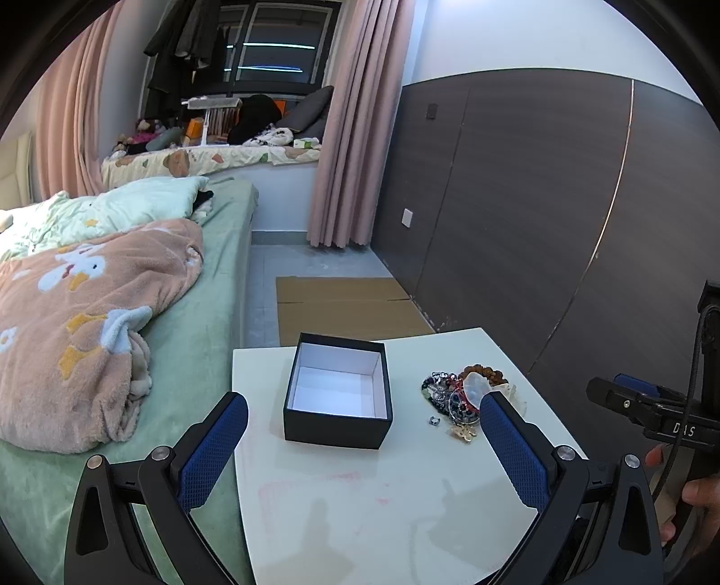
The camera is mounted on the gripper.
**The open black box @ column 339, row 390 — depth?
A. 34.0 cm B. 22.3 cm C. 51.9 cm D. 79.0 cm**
A

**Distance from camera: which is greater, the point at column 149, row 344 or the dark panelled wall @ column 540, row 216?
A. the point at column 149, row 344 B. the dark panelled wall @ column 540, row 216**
B

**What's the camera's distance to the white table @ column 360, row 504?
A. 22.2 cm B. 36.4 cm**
A

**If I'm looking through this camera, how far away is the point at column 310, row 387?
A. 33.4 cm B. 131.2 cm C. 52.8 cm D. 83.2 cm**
A

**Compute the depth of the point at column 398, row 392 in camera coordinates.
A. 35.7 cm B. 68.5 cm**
A

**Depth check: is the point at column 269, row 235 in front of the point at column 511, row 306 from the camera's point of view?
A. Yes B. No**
B

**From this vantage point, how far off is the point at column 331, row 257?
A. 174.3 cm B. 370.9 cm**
A

